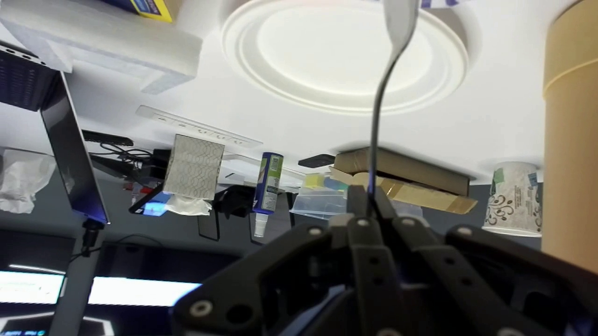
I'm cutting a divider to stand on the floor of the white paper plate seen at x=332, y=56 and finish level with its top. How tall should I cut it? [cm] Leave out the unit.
1.8

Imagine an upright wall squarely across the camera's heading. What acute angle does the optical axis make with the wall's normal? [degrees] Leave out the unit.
11

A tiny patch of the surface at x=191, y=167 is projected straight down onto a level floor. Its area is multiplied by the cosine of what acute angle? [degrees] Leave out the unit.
85

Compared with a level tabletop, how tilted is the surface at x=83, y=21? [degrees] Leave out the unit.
84

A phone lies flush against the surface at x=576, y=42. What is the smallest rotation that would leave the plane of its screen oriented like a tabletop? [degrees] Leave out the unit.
89

